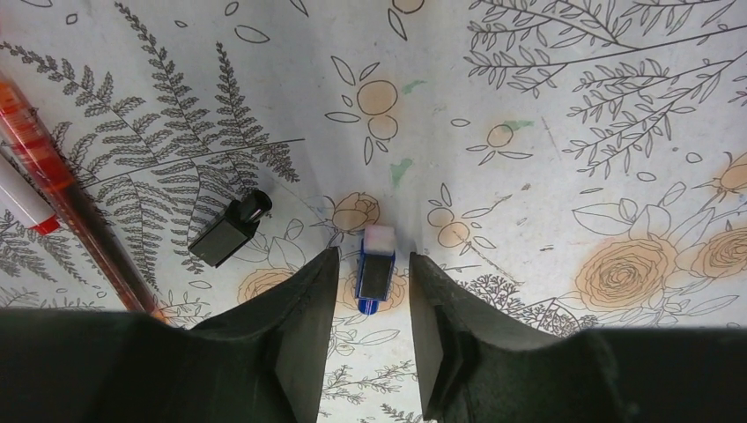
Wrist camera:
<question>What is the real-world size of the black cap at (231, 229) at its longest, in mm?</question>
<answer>35 mm.</answer>
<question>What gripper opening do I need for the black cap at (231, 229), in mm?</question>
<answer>14 mm.</answer>
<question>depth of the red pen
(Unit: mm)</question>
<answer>132 mm.</answer>
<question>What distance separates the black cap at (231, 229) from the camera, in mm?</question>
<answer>132 mm.</answer>
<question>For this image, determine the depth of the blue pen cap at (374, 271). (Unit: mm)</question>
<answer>148 mm.</answer>
